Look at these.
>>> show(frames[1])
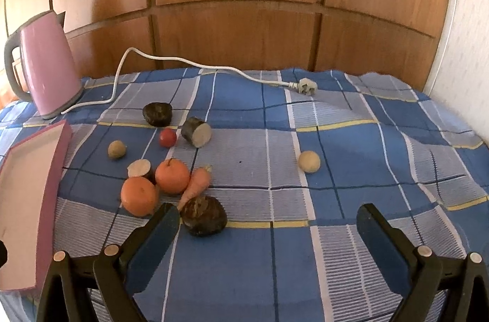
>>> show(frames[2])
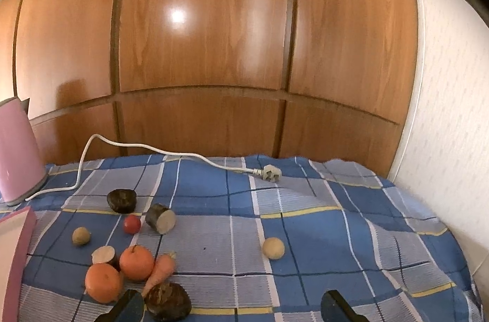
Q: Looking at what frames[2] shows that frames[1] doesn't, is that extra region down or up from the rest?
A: up
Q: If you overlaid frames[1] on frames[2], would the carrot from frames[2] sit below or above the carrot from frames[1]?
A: below
